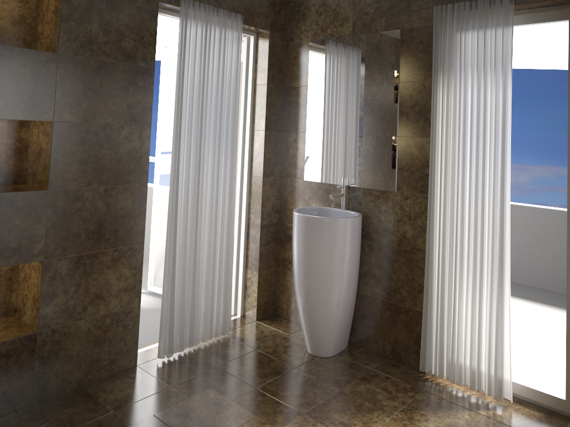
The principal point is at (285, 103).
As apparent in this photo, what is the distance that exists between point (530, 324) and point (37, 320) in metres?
3.58

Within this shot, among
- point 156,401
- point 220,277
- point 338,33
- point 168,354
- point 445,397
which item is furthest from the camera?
point 338,33

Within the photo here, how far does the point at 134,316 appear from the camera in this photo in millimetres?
2849

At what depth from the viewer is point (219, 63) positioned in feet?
10.8

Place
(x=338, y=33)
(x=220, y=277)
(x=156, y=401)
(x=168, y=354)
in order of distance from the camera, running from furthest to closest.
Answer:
1. (x=338, y=33)
2. (x=220, y=277)
3. (x=168, y=354)
4. (x=156, y=401)

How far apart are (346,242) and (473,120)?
1.08 m

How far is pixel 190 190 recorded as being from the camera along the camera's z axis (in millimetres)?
3111

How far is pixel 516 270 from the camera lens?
16.4ft

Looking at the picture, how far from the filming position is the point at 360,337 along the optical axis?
3233 mm

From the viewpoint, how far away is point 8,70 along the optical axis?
2345mm

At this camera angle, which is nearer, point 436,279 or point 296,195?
point 436,279

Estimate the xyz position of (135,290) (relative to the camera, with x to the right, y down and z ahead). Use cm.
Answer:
(-89, 111, 285)

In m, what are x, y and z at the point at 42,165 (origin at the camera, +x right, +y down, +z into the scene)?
(-1.28, 0.33, 2.55)

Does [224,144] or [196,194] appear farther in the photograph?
[224,144]

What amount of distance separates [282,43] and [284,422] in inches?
99.7

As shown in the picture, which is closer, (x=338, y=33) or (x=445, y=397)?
(x=445, y=397)

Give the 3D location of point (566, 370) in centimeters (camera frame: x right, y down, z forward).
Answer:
(148, 140, 253)

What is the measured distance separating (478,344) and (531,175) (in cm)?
1534

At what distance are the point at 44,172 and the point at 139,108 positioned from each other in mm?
627

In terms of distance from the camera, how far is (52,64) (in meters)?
2.50

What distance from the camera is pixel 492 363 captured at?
264 centimetres

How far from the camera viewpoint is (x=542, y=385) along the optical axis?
2.89 metres

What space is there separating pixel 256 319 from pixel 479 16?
8.69 feet
